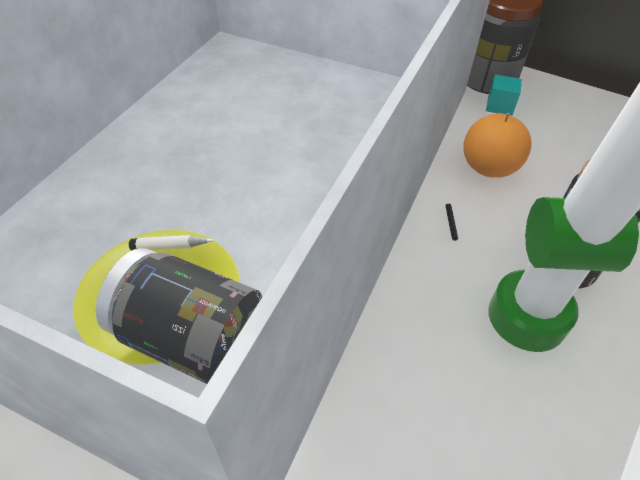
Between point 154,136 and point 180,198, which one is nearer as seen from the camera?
point 180,198

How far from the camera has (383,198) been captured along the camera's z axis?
14.76 inches

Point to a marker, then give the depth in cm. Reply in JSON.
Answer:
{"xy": [167, 242], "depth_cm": 47.3}

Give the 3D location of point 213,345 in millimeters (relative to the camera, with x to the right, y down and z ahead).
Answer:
(-73, 72, 347)

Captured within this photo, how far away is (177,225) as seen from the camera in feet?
1.752

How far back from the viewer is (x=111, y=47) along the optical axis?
0.605 metres

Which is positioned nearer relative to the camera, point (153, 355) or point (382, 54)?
point (153, 355)

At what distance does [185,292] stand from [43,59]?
33.6cm

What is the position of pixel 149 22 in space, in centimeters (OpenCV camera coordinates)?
(-21.9, -27.9, 65.0)

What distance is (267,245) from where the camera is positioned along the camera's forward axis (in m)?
0.518

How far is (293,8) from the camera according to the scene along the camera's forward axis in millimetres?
718

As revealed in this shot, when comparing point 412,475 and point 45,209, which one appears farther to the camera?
point 45,209

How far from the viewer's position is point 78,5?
54.3cm

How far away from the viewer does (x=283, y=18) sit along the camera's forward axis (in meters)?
0.736

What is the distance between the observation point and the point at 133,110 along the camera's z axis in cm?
66.3

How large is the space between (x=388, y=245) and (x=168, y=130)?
1.081 ft

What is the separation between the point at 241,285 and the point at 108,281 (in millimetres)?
97

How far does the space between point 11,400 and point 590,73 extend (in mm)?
816
